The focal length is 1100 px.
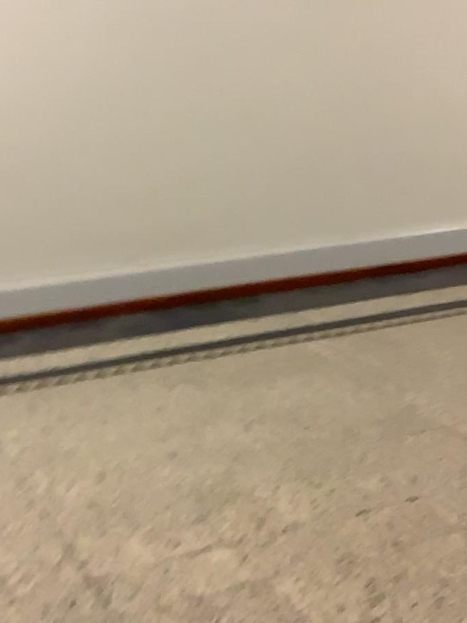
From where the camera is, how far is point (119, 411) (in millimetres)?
4016

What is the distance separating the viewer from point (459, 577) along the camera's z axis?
2.89 metres

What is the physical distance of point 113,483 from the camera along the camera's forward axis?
3.43 meters

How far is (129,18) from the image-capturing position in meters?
4.86

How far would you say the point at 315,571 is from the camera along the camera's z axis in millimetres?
2917

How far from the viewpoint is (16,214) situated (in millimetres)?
4858

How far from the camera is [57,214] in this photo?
194 inches

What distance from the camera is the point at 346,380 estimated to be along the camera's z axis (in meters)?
4.30

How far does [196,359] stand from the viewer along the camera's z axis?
4.56m
